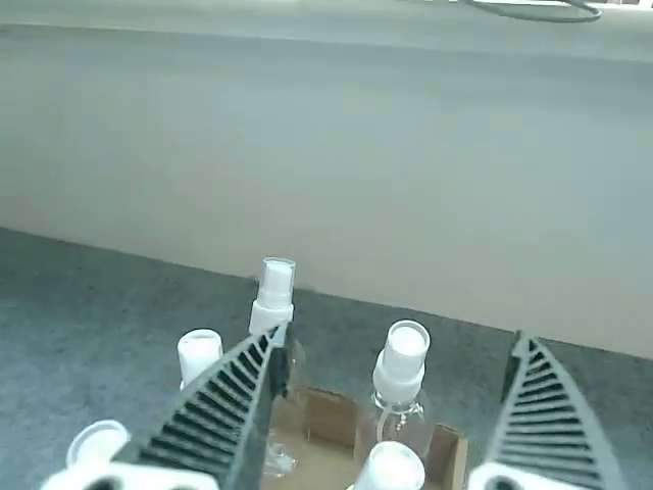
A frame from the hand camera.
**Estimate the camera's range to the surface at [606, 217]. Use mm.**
349 mm

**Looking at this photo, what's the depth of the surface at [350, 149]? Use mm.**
389 mm

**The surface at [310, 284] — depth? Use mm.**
469 mm

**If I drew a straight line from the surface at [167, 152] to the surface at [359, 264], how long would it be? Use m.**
0.217 m

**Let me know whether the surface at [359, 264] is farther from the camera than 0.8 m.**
no

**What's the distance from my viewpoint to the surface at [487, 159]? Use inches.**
14.0 in

